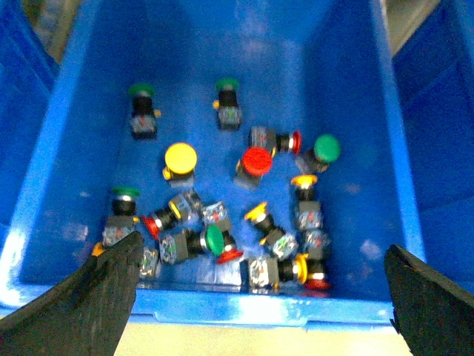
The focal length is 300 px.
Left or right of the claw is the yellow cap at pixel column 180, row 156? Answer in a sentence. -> For alignment with the yellow cap at pixel column 180, row 156, the direction of travel is left.
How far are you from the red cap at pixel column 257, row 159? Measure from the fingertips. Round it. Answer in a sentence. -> The gap between the jaw tips and the red cap at pixel column 257, row 159 is about 28 cm.
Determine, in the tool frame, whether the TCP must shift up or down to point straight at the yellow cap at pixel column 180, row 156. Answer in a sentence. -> To aim directly at the yellow cap at pixel column 180, row 156, the end effector must shift, in its own frame, down.
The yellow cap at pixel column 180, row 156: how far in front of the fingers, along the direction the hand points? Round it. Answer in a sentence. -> Counting only the direction the gripper points, the yellow cap at pixel column 180, row 156 is ahead of the jaw tips by 26 cm.
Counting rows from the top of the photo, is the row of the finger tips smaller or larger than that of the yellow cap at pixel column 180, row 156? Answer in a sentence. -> The row number is larger for the finger tips.
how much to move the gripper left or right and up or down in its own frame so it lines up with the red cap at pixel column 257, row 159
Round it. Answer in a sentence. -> To line the gripper up with the red cap at pixel column 257, row 159 in its own frame, it should move 2 cm right and 9 cm down.
